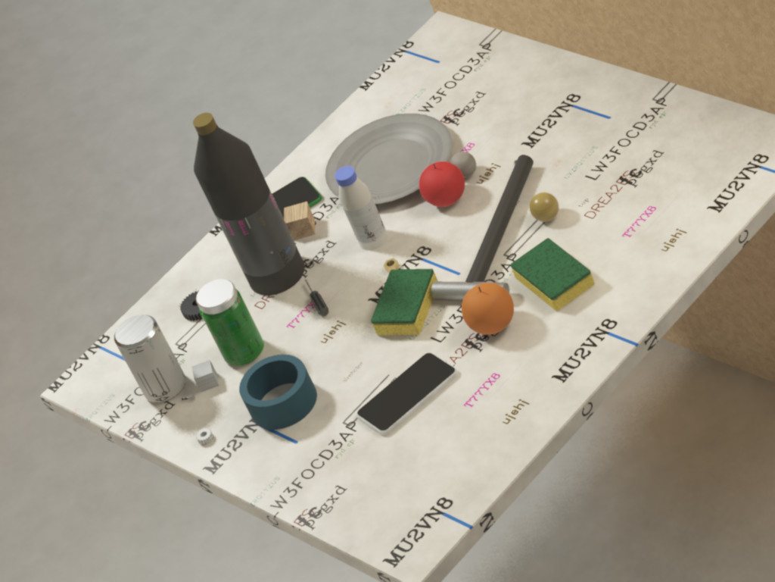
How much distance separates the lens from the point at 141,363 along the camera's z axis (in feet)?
11.959

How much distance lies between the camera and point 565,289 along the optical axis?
3563 millimetres

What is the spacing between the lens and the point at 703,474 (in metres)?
4.172

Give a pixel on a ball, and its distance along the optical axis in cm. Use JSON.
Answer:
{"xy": [465, 163], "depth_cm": 381.9}

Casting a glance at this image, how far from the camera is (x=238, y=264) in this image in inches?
152.42

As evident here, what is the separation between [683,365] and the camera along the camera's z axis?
436.1 centimetres

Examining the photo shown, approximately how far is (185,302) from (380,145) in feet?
1.319

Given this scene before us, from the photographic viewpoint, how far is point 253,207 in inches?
145.19

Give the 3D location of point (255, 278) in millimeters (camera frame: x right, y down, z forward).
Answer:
(-194, -18, 3779)

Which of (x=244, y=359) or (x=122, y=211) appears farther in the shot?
(x=122, y=211)

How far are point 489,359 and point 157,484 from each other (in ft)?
3.867

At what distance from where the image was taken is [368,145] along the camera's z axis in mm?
3966

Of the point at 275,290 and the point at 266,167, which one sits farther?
the point at 266,167

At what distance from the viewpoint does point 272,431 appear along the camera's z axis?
141.21 inches

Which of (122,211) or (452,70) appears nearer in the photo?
(452,70)

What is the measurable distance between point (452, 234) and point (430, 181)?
86mm

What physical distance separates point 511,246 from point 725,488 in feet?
2.236

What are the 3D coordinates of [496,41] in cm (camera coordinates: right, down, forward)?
(17.3, -39.5, 406.4)
